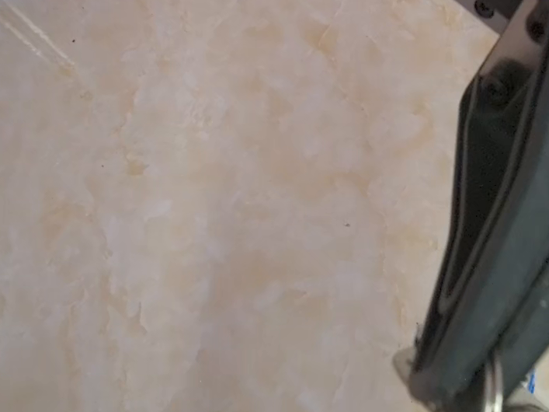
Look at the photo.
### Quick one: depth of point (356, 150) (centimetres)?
Around 46.4 centimetres

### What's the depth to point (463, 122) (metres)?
Around 0.116 metres

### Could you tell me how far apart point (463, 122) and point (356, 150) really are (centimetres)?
Around 35.0 centimetres

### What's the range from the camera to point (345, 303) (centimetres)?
Around 41.1 centimetres

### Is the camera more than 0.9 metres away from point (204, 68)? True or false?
False

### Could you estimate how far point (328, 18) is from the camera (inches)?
Around 21.3 inches

